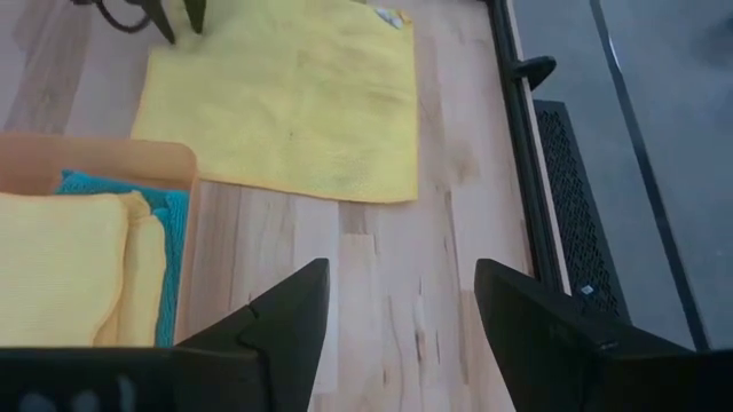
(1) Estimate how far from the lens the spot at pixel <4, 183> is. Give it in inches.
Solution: 12.1 inches
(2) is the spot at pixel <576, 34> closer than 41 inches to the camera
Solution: No
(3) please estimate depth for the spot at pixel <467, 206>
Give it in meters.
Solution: 0.431 meters
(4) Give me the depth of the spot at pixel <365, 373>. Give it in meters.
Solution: 0.344 meters
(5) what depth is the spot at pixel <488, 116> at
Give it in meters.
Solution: 0.486 meters
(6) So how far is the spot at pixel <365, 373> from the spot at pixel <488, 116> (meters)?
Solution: 0.347 meters
